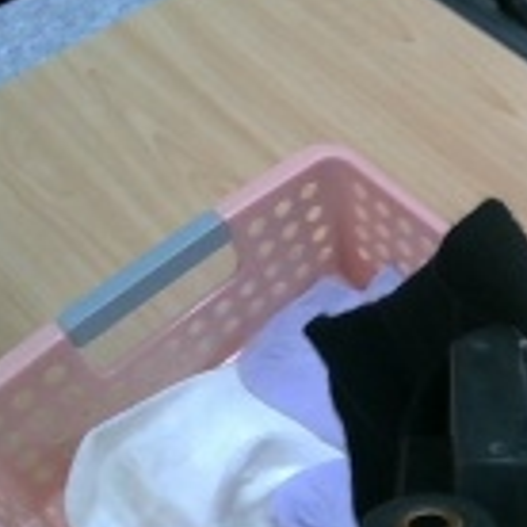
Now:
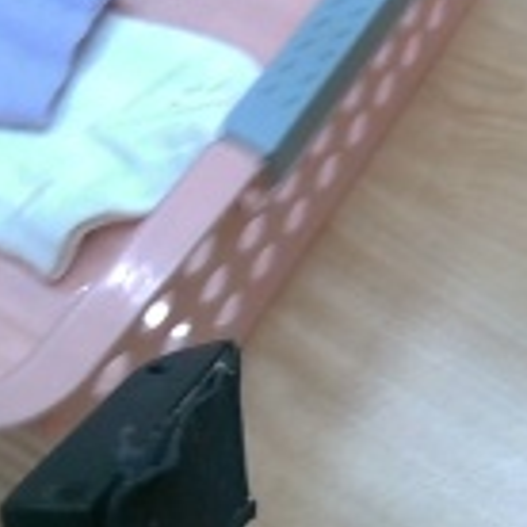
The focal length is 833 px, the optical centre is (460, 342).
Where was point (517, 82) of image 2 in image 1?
out of view
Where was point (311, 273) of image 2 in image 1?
out of view
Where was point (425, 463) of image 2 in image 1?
out of view
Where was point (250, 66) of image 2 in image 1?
out of view
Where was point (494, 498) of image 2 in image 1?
out of view
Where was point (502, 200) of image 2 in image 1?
out of view
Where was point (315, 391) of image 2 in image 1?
out of view
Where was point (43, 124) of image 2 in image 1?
out of view
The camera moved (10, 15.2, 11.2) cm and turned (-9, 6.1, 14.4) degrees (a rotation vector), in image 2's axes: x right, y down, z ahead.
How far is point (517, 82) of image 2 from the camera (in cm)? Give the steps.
Same point in image 1: out of view, so can't triangulate
Estimated depth ≈ 25.6 cm
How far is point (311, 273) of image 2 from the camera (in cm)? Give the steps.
Same point in image 1: out of view, so can't triangulate
Estimated depth ≈ 23.2 cm
